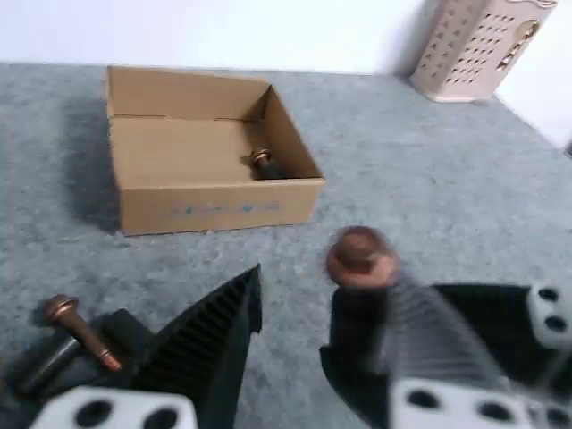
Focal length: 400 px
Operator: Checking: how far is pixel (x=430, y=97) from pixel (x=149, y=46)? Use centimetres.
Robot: About 36.3 cm, straight-line.
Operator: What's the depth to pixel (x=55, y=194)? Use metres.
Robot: Roughly 0.287 m from the viewpoint.
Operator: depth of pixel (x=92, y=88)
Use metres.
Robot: It's 0.376 m away.
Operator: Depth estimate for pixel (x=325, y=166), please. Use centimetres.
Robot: Approximately 38.9 cm.
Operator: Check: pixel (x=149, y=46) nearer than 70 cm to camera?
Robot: Yes
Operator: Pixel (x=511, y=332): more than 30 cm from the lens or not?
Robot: No
